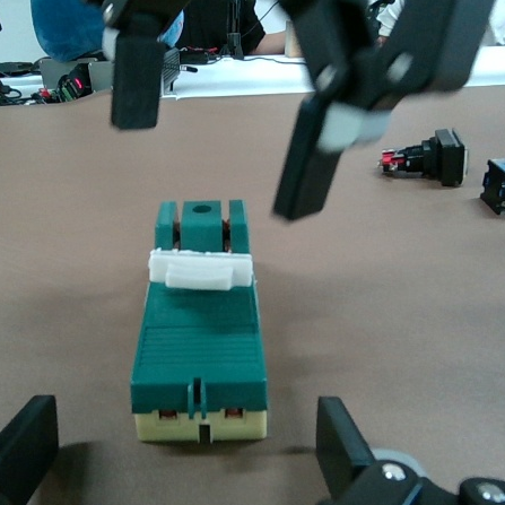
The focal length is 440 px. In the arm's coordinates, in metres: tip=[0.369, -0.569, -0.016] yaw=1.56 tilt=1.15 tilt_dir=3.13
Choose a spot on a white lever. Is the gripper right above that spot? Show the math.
White lever: at (200, 270)
Where the gripper would land: (186, 421)
Gap right in the picture ≈ 0.008 m
Gap up in the picture ≈ 0.019 m
Picture right, in the arm's axes = (cos(yaw), sin(yaw)) = (cos(1.56), sin(1.56)) = (0.011, 1.000)
Picture up, in the arm's axes = (-sin(yaw), cos(yaw)) = (-1.000, 0.011)
Move = gap right * picture right + gap up * picture up = 0.008 * (0.011, 1.000) + 0.019 * (-1.000, 0.011) = (-0.019, 0.008) m
Target = tip + move = (0.369, -0.569) + (-0.019, 0.008) = (0.350, -0.561) m
Distance to move = sqrt((-0.019)^2 + 0.008^2) = 0.021 m
Lined up (within 0.02 m)? 0.021 >= 0.02, so no
